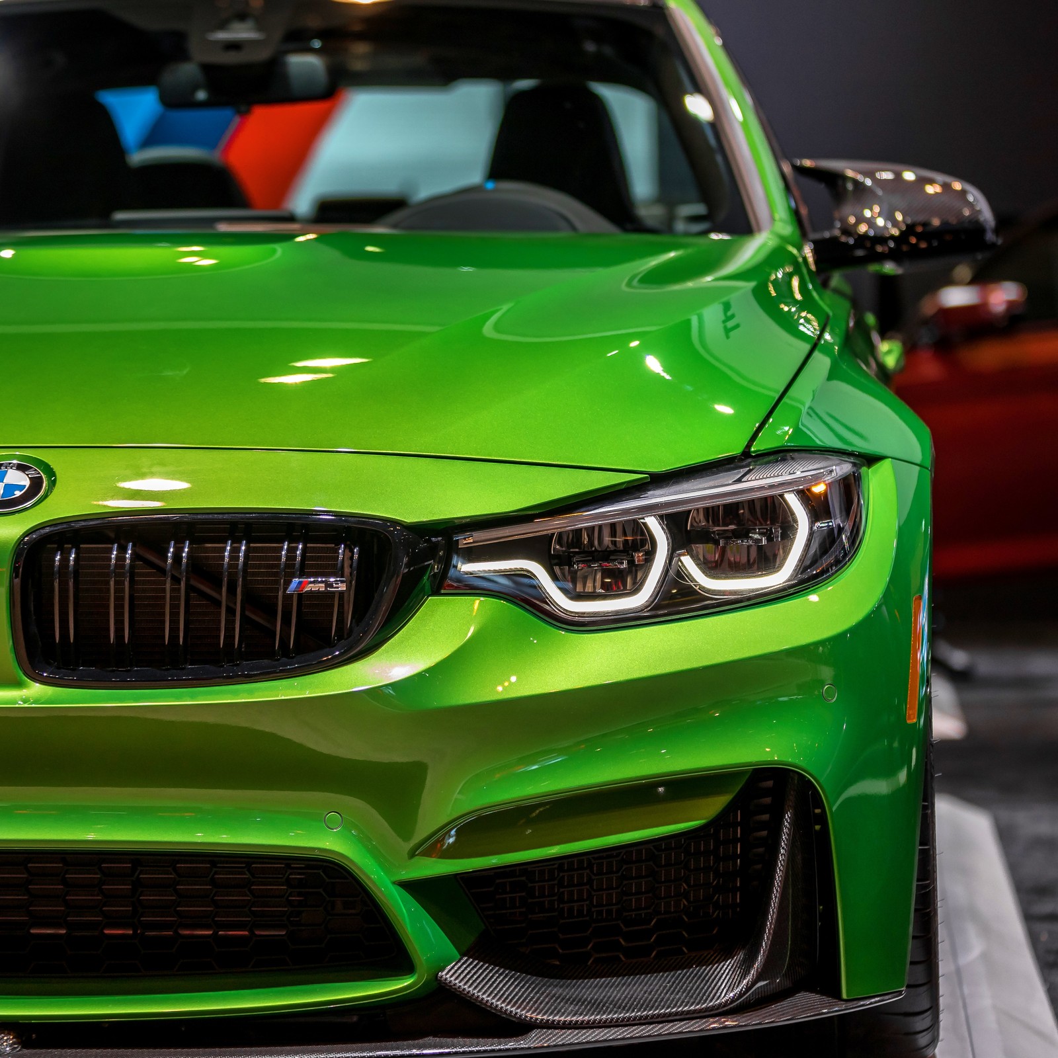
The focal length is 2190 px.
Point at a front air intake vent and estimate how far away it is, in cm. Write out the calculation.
Location: (205, 596)
Endpoints: (15, 611), (424, 574)
Size in pixels = sqrt((424 - 15)^2 + (611 - 574)^2) = 411 px
Actual size: about 37.1 cm
Depth = focal length * actual size / size in pixels = 2190 * 37.1 / 411 = 197.7 cm
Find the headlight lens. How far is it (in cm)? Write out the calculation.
Location: (673, 543)
Endpoints: (444, 587), (860, 511)
Size in pixels = sqrt((860 - 444)^2 + (587 - 511)^2) = 423 px
Actual size: about 38.6 cm
Depth = focal length * actual size / size in pixels = 2190 * 38.6 / 423 = 199.8 cm
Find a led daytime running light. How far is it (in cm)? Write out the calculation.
Location: (586, 604)
Endpoints: (463, 572), (664, 574)
Size in pixels = sqrt((664 - 463)^2 + (574 - 572)^2) = 201 px
Actual size: about 18.2 cm
Depth = focal length * actual size / size in pixels = 2190 * 18.2 / 201 = 198.3 cm
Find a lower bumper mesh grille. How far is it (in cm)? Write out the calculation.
Location: (655, 920)
Endpoints: (442, 983), (814, 872)
Size in pixels = sqrt((814 - 442)^2 + (983 - 872)^2) = 388 px
Actual size: about 35.2 cm
Depth = focal length * actual size / size in pixels = 2190 * 35.2 / 388 = 198.7 cm
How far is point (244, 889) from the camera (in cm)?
198.0
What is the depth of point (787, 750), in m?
1.95
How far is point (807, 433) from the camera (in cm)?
206.8
